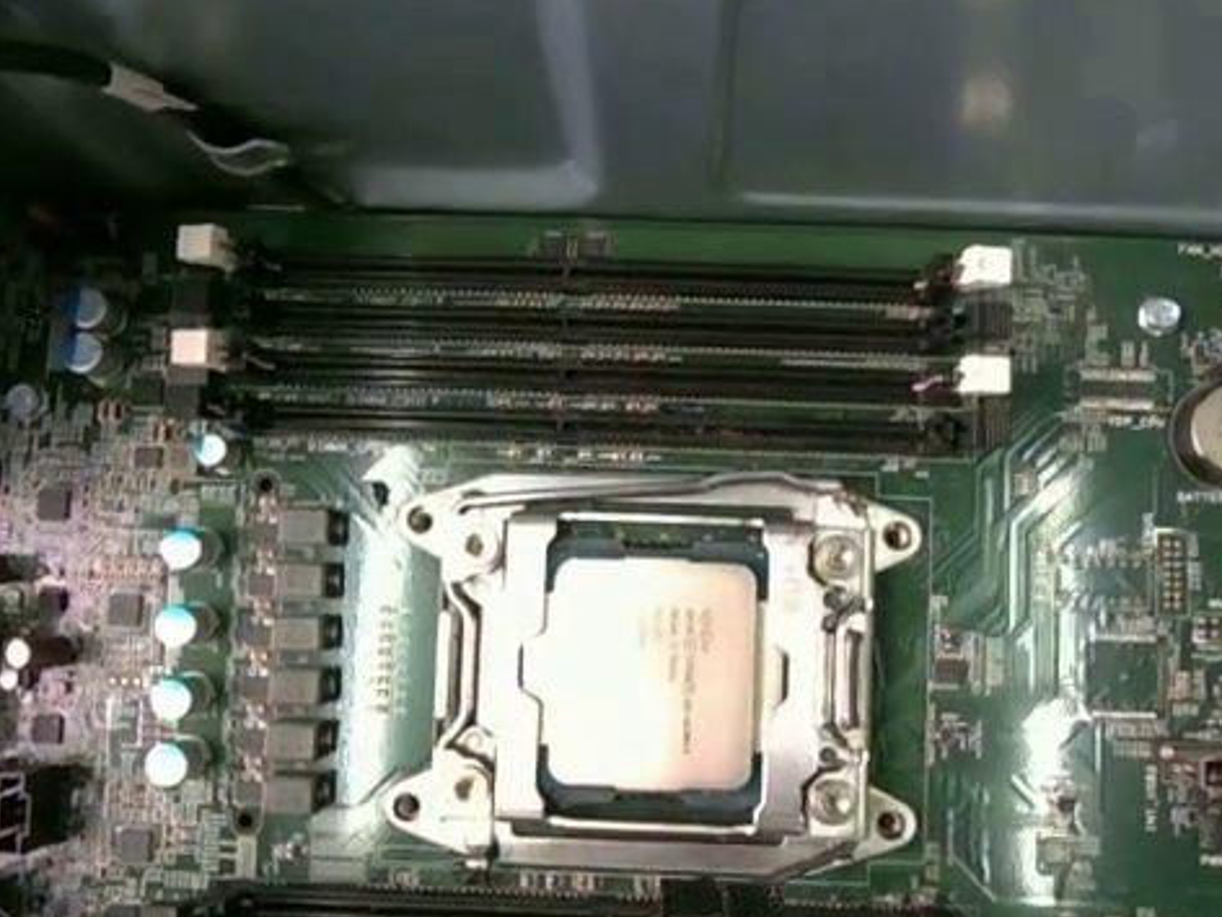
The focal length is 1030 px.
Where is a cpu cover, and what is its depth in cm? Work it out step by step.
Position in the image: (829, 667)
Edge pixels: (639, 872), (646, 475)
Size in the image = sqrt((646 - 639)**2 + (872 - 475)**2) = 397 px
Actual size ~ 7.6 cm
Depth = focal length * actual size / size in the image = 1030 * 7.6 / 397 = 19.7 cm
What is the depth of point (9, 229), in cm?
21.0
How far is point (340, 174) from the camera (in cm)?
20.3
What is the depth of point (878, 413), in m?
0.204
